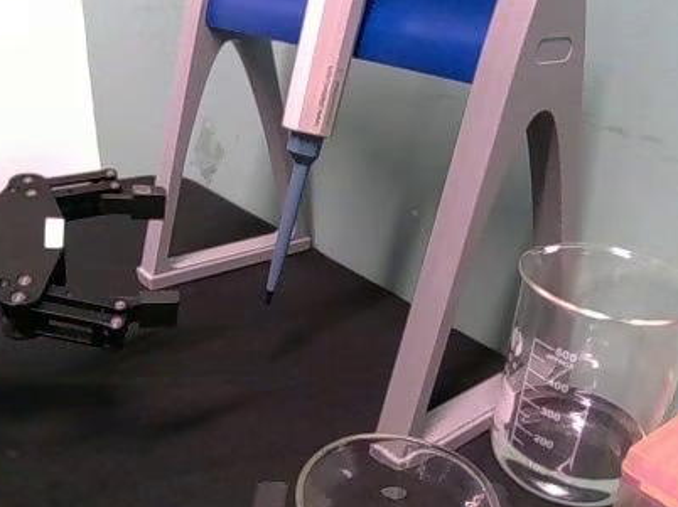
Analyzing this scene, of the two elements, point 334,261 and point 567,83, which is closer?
point 567,83

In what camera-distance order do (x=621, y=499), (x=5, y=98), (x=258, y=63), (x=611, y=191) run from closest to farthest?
(x=621, y=499) → (x=611, y=191) → (x=258, y=63) → (x=5, y=98)

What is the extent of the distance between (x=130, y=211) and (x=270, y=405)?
146 mm

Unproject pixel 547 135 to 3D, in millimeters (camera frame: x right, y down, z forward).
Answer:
(108, -61, 347)

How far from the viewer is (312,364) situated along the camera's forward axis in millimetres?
461

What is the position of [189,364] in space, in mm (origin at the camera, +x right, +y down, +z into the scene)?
(-102, 77, 452)

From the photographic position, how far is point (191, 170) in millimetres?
825

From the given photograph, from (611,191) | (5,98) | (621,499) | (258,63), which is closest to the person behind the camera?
(621,499)

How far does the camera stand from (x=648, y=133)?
0.372 metres

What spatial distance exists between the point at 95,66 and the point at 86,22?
0.200 ft

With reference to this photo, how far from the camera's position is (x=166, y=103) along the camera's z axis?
84.6cm

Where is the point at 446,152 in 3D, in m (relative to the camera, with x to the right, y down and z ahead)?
(0.079, -0.074, 0.496)

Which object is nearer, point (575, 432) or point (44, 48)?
point (575, 432)

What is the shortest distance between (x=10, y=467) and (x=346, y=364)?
21.7 cm

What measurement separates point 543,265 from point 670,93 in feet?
0.371

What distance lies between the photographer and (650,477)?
304 millimetres

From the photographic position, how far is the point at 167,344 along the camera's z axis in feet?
1.552

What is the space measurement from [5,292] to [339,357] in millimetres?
239

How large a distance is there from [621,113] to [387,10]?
0.146 metres

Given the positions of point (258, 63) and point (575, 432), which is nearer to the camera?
point (575, 432)

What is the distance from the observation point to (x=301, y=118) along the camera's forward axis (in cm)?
37.6

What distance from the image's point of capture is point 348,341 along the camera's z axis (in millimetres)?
493

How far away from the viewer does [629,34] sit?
369 millimetres
